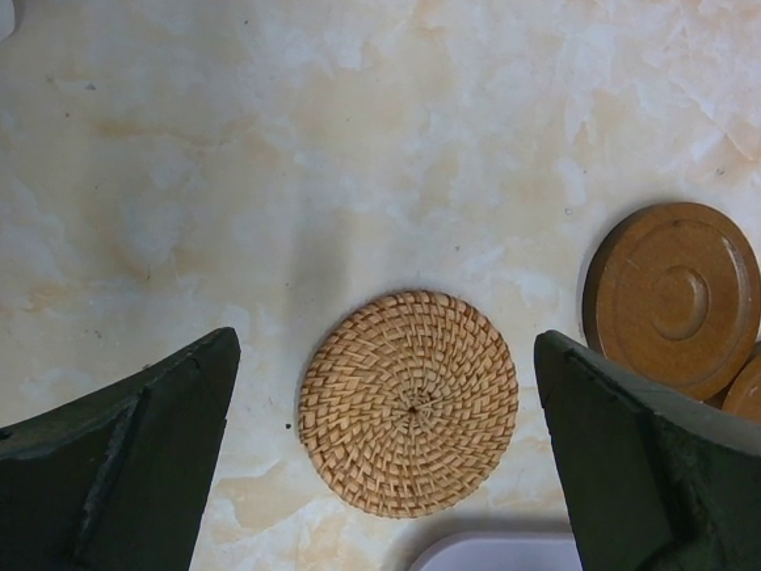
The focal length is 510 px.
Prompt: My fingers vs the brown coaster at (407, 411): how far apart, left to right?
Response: 0.4 inches right.

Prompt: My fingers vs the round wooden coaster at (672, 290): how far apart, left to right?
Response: 6.0 inches right.

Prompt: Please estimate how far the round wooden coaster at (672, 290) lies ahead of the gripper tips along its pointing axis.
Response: 3.5 inches.

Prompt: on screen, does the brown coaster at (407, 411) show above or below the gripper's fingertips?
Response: Below.

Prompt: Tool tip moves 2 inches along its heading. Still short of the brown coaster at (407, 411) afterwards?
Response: Nope.

